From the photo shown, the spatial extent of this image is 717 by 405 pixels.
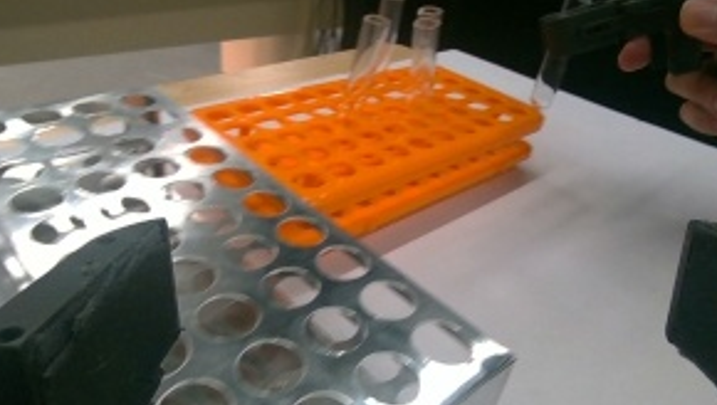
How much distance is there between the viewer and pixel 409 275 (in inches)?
12.07

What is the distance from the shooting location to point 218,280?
174mm

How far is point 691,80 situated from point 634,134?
0.714ft

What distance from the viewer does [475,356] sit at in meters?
0.16

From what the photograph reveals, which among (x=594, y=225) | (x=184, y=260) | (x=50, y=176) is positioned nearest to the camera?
(x=184, y=260)

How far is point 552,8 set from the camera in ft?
4.02

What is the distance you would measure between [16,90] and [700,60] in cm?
231.6

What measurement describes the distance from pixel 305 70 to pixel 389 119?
0.30 m

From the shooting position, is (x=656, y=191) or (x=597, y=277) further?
(x=656, y=191)

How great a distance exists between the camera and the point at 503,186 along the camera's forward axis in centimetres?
41.2

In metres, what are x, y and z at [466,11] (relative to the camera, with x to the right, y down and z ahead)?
(0.281, -0.498, 1.422)

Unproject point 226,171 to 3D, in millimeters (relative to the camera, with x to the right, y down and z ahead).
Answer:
(-58, -13, 237)

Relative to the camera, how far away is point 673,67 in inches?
12.69

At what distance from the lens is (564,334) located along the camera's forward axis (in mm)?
279

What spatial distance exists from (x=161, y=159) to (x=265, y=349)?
11.9cm

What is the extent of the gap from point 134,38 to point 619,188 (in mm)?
1512

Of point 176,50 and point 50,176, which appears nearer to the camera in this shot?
point 50,176

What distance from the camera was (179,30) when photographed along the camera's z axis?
1.67 m

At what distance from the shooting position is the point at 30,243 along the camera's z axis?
7.08 inches

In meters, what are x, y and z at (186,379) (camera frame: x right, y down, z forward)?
(-0.045, 0.046, 0.139)

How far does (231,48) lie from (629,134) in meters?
2.03

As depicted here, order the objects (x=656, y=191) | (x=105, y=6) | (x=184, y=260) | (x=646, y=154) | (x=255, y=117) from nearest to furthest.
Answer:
(x=184, y=260) < (x=255, y=117) < (x=656, y=191) < (x=646, y=154) < (x=105, y=6)

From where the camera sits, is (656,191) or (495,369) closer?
(495,369)
